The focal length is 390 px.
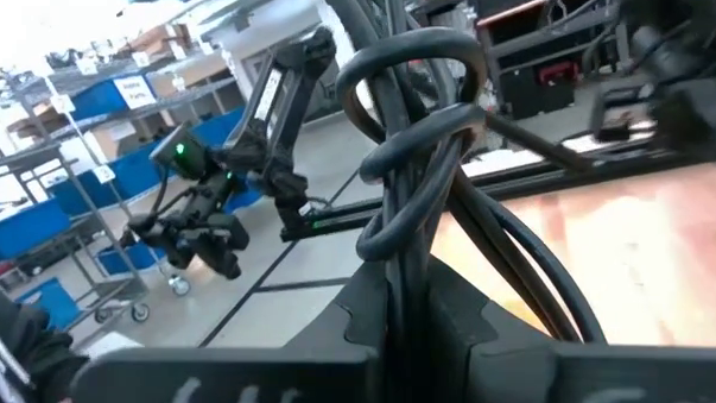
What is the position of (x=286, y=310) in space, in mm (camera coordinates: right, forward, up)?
(-373, 2003, -573)

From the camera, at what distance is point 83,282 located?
10.027 ft

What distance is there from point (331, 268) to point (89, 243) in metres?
2.199

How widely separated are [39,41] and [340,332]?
14.270 feet

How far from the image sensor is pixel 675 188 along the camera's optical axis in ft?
1.337

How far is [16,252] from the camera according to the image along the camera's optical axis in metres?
2.473

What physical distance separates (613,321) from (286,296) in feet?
6.525

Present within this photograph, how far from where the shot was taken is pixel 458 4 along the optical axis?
240.0cm

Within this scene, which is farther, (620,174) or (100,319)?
(100,319)

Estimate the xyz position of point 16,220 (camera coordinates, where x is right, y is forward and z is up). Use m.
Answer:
(-2.259, 2.488, -0.126)

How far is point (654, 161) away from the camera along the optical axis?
0.446 m

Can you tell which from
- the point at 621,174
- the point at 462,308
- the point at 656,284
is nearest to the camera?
the point at 462,308

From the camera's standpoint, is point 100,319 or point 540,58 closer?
point 100,319

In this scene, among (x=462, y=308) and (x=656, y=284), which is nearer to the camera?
(x=462, y=308)

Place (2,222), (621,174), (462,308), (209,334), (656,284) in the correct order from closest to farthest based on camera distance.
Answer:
1. (462,308)
2. (656,284)
3. (621,174)
4. (209,334)
5. (2,222)

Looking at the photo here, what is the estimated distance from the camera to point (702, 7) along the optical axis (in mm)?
287

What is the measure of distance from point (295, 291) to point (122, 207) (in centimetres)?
156.0

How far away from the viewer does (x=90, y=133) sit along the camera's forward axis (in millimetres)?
2737

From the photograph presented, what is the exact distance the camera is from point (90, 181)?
2.715m

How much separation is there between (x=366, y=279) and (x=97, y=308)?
332.7 centimetres

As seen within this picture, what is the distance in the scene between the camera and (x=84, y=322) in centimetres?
270.6

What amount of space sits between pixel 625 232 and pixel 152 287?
3187 millimetres

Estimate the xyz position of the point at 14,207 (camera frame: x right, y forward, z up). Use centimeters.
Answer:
(-232.7, 255.5, -4.1)
